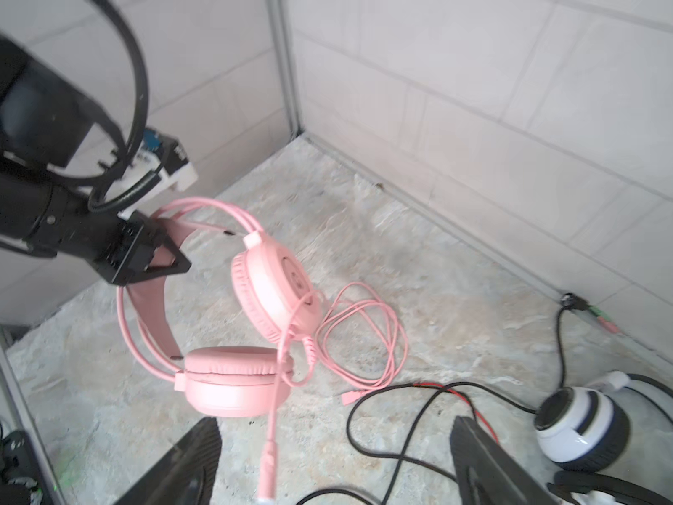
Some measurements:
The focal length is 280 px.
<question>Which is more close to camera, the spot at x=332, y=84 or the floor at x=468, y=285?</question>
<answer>The nearer one is the floor at x=468, y=285.</answer>
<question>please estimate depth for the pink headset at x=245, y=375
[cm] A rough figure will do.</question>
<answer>23 centimeters or so.</answer>
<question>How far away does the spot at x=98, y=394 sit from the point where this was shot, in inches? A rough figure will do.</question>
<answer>17 inches.</answer>
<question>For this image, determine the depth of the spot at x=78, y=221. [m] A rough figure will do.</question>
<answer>Roughly 0.24 meters from the viewpoint.</answer>
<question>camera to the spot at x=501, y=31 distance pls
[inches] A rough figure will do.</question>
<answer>The spot at x=501, y=31 sits about 15 inches away.</answer>
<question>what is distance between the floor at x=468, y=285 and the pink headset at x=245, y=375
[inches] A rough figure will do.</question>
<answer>Approximately 16 inches.</answer>
